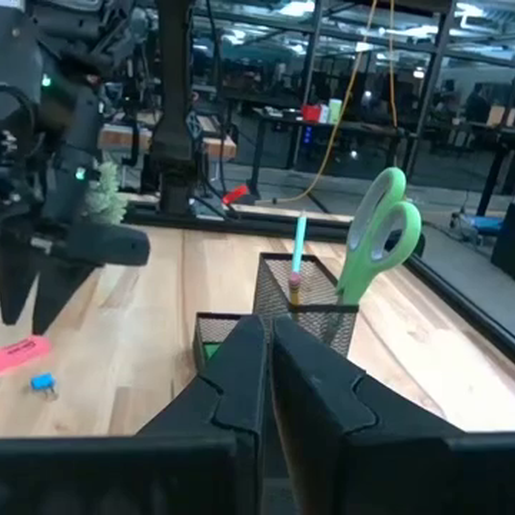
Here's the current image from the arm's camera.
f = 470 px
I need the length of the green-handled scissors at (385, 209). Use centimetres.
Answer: 8.8 centimetres
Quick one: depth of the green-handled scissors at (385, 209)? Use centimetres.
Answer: 30.6 centimetres
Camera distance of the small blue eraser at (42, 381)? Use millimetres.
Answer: 355 millimetres
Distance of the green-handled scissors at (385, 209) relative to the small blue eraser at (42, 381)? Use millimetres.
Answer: 282 millimetres
